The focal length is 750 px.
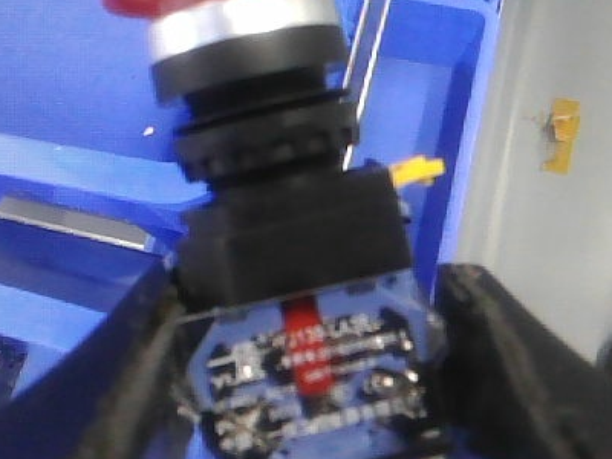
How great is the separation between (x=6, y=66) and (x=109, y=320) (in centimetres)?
40.8

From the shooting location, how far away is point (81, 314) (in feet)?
0.831

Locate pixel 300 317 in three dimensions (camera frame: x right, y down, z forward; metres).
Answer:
(-0.001, 0.012, 0.109)

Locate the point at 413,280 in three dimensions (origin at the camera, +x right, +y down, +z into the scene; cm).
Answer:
(1.5, 0.7, 10.9)

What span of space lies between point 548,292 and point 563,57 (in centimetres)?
38.3

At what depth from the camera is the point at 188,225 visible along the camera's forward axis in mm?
117

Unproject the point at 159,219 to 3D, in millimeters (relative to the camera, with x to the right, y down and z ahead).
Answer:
(-59, -4, 304)

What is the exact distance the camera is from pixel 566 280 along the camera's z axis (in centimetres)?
110.6

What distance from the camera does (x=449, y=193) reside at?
0.821 metres

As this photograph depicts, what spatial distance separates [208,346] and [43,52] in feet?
1.324

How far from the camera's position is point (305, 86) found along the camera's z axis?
0.110 metres

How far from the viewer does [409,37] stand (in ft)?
3.193

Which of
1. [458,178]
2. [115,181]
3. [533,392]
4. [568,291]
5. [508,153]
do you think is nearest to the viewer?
[533,392]

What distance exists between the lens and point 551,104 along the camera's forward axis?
1.178m

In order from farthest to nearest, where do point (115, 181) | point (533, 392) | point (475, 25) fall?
point (475, 25), point (115, 181), point (533, 392)

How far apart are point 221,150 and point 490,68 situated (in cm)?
76.3

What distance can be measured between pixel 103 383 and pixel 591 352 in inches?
42.56

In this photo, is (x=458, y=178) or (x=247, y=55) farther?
(x=458, y=178)

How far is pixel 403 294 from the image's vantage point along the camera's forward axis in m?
0.108

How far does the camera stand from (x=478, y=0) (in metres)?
0.851

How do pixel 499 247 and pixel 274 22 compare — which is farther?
pixel 499 247

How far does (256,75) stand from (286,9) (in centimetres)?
1.0
